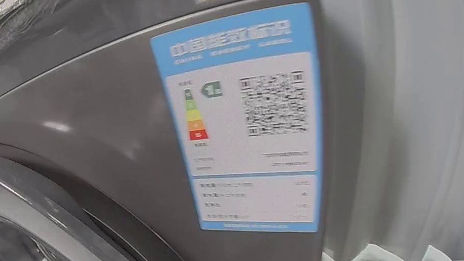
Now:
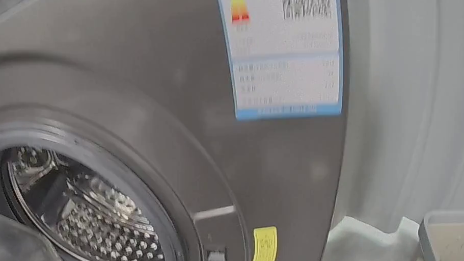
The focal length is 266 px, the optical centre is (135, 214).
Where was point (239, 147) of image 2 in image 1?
[208, 251]
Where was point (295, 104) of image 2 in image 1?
[263, 221]
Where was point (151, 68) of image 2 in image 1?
[115, 175]
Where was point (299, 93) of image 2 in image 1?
[268, 210]
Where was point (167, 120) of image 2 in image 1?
[137, 220]
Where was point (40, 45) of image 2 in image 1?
[16, 140]
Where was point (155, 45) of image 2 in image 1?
[115, 155]
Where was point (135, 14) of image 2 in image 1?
[92, 124]
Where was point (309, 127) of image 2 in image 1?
[279, 242]
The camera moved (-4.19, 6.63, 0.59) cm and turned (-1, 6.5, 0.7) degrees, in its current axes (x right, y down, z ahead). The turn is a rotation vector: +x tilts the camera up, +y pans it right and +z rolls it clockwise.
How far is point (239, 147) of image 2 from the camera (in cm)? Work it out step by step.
Same point in image 1: (208, 251)
Lens distortion: too large to triangulate
Estimated depth ≈ 17.0 cm
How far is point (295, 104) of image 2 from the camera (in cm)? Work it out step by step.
Same point in image 1: (263, 221)
Lens distortion: too large to triangulate
Estimated depth ≈ 13.8 cm
